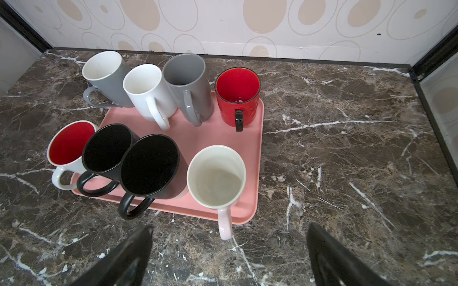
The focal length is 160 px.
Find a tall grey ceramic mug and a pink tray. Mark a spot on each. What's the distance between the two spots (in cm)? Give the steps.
Tall grey ceramic mug: at (183, 70), depth ≈ 32.4 cm
Pink tray: at (193, 138), depth ≈ 36.0 cm
Gap across the image ≈ 12.8 cm
Depth gap = 36.0 - 32.4 = 3.6 cm
Distance = √(gap across the image² + depth gap²) = √(12.8² + 3.6²) = 13.3 cm
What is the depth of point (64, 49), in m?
0.569
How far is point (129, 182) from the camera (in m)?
0.233
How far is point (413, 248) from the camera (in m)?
0.250
